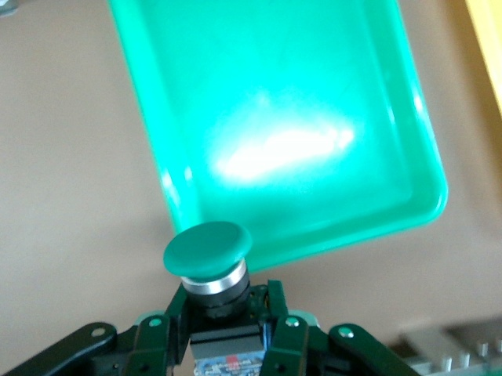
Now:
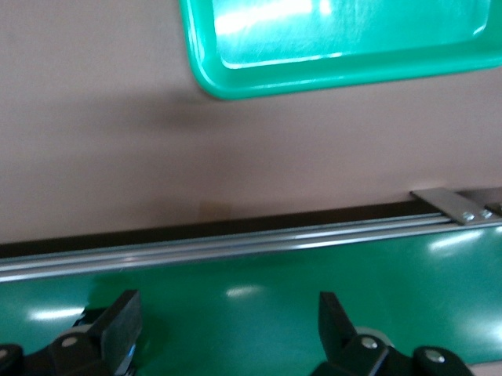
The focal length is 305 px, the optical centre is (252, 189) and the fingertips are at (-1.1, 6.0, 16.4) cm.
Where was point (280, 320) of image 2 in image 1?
out of view
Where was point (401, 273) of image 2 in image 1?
out of view
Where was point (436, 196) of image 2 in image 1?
[421, 337]
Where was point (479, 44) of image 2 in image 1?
[410, 207]
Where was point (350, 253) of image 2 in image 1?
out of view
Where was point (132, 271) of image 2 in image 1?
out of view
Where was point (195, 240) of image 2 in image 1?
out of view
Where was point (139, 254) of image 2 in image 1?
out of view
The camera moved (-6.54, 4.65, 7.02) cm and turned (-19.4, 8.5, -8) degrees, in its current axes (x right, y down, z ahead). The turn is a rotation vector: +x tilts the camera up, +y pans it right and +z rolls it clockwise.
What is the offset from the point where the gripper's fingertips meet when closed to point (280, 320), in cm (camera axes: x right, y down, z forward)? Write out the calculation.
Match in image 1: out of view, so can't triangulate
Depth by eye ≈ 24.7 cm
Right of the camera ≈ 2.2 cm
Down from the camera ≈ 10.8 cm
Offset = (right, down, depth) - fingertips = (2.2, 10.8, 24.7) - (-1.1, 6.0, 16.4) = (3.3, 4.8, 8.3) cm
Would the fingertips close on that exact spot? no
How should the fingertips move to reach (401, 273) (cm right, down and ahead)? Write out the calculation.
Match in image 1: out of view, so can't triangulate
Depth by eye ≈ 23.9 cm
Right of the camera ≈ 11.8 cm
Down from the camera ≈ 6.7 cm
Offset = (right, down, depth) - fingertips = (11.8, 6.7, 23.9) - (-1.1, 6.0, 16.4) = (12.9, 0.7, 7.5) cm
Would the fingertips close on that exact spot? no
